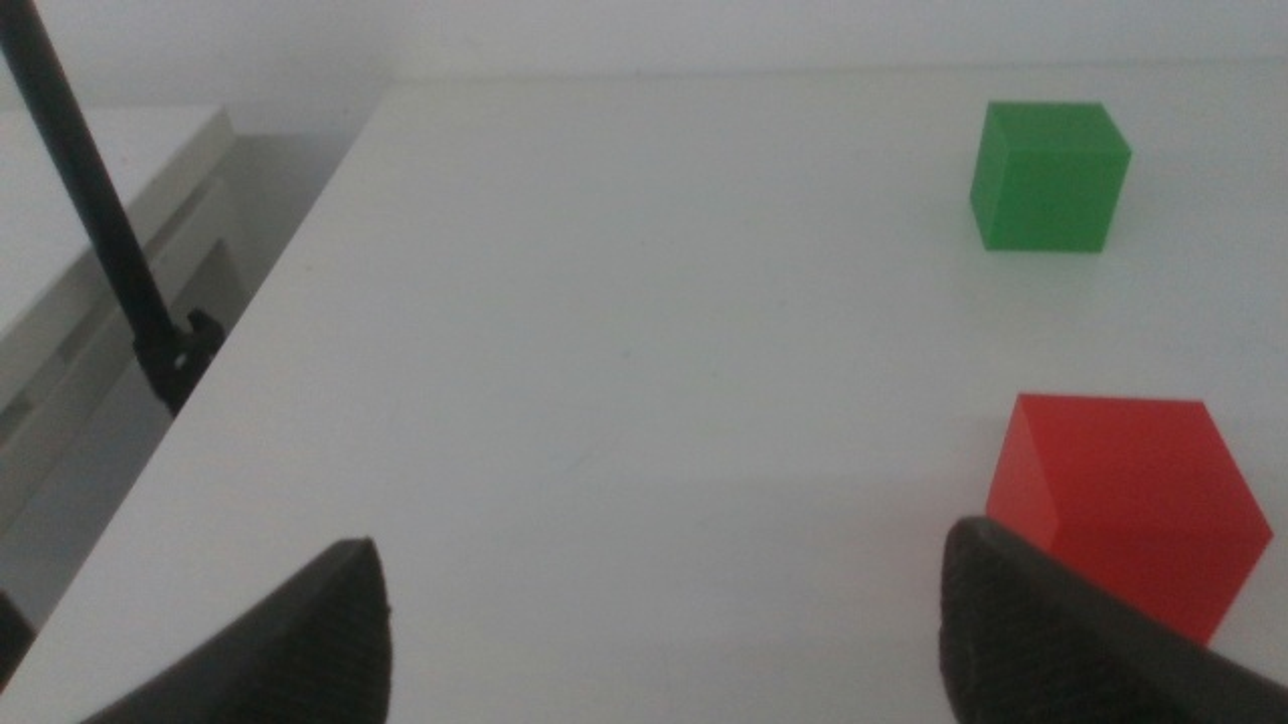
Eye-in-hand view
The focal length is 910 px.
The physical width of the green cube at (x=1047, y=173) comes out to 62 millimeters.
Weighing the red cube at (x=1128, y=509) against the green cube at (x=1047, y=173) for camera distance, the nearer is the red cube.
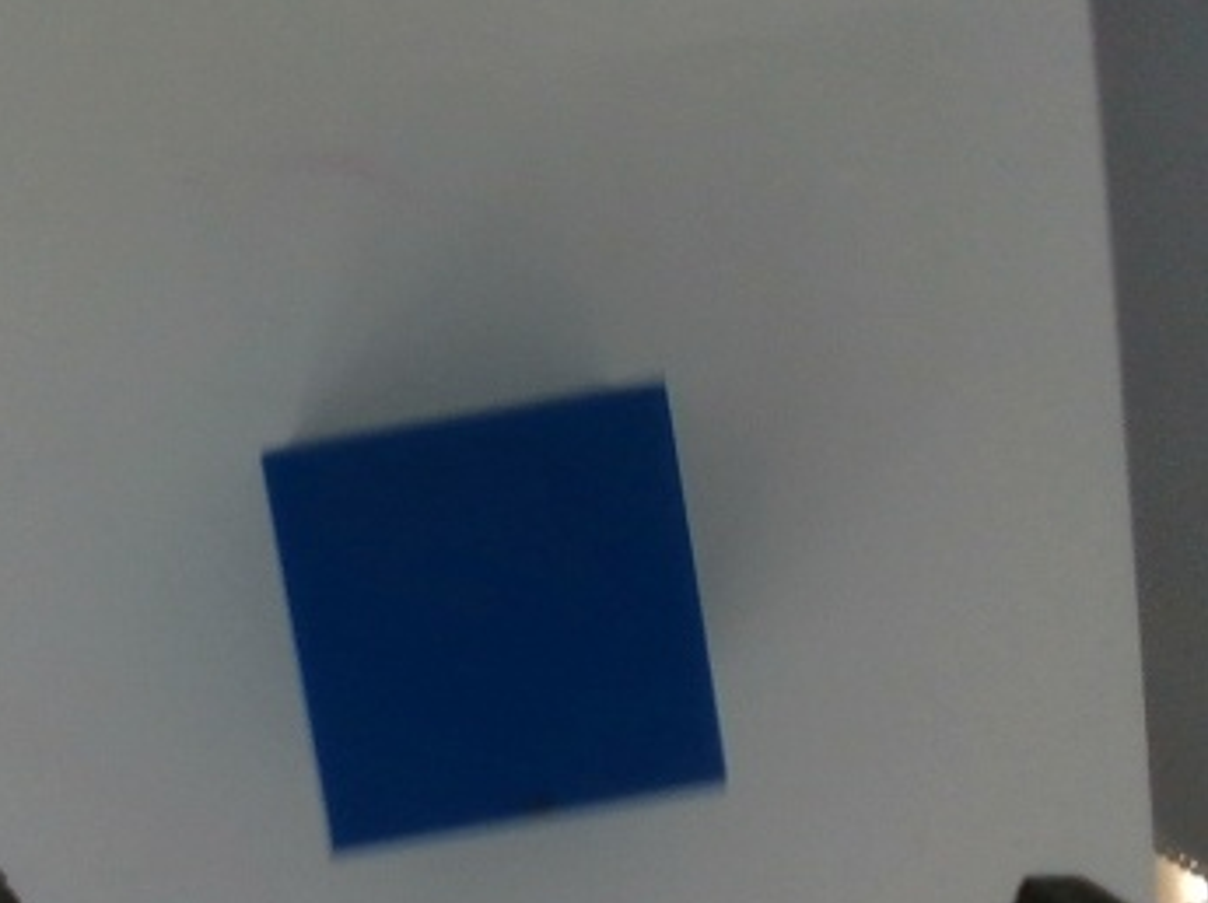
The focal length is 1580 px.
The physical width of the blue cube at (x=495, y=610) comes out to 49 millimeters.
